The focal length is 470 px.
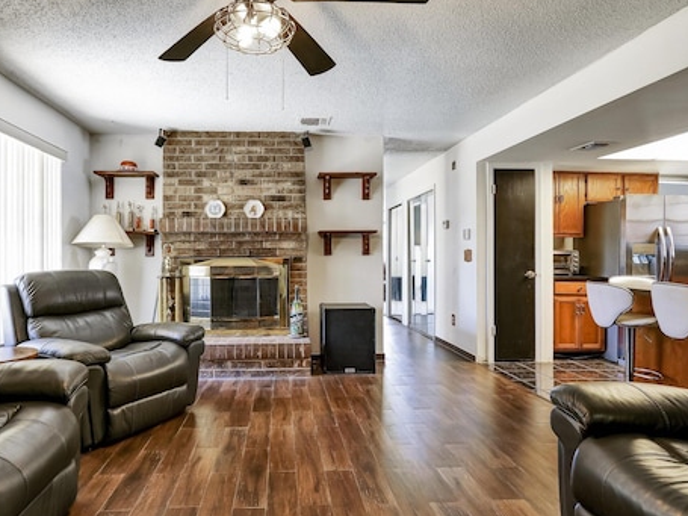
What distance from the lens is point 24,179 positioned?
344 centimetres

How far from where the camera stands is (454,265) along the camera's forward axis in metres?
5.56

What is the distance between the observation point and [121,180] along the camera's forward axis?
15.5 feet

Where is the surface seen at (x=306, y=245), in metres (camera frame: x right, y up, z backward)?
(-0.40, 0.13, -4.89)

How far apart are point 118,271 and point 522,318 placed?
415 centimetres

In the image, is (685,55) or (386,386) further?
(386,386)

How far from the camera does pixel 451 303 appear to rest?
5669mm

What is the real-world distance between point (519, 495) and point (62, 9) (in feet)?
10.5

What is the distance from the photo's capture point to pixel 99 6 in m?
2.21

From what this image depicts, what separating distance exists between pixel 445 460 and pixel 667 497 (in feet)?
4.53

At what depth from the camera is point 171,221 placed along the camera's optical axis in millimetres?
4552

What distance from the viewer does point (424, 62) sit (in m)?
3.10

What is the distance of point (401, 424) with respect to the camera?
10.4 feet

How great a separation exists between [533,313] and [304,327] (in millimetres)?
2323

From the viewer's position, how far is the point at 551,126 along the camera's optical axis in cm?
366

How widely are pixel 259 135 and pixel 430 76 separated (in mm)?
2055

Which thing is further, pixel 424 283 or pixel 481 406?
pixel 424 283

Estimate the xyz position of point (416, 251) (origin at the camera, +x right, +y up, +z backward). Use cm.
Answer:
(105, 10, -716)

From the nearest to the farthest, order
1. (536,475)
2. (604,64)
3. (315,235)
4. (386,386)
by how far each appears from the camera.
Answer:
(536,475) < (604,64) < (386,386) < (315,235)

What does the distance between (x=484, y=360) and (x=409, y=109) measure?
8.56ft

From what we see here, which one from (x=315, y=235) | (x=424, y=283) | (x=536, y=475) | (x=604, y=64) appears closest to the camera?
(x=536, y=475)

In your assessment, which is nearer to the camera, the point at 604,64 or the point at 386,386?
the point at 604,64

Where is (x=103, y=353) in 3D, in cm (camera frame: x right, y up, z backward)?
(-138, -55, -261)
